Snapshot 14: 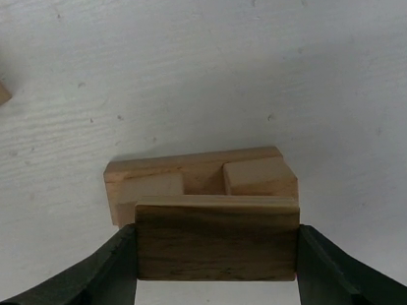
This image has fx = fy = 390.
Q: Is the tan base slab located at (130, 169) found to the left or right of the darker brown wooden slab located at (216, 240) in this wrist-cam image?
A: left
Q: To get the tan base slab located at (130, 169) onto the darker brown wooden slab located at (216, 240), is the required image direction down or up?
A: down
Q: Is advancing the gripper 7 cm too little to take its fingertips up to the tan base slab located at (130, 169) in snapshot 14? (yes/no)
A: No
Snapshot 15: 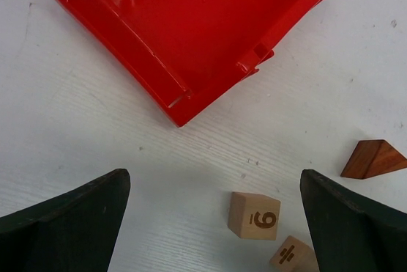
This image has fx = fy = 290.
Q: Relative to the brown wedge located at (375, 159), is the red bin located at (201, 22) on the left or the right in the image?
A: left
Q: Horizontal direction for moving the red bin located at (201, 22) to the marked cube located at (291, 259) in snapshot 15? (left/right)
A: right
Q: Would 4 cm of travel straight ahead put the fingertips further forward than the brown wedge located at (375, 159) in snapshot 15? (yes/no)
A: No
